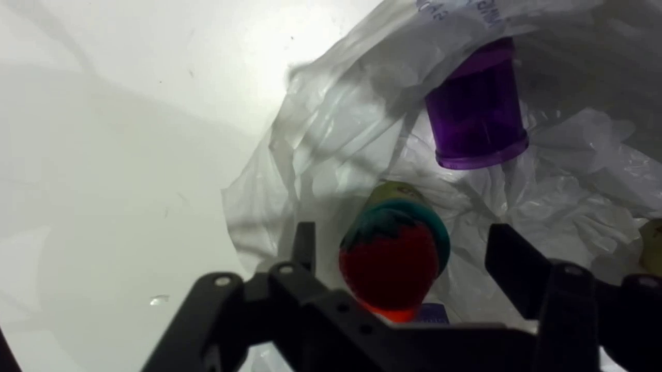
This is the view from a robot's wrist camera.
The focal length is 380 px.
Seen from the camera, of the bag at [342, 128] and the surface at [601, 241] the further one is the surface at [601, 241].
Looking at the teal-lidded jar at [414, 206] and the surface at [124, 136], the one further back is the surface at [124, 136].
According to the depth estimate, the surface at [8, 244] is 283 mm from the camera.
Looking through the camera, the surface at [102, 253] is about 275 mm away.
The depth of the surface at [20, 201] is 270 mm.
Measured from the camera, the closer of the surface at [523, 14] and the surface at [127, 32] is the surface at [523, 14].
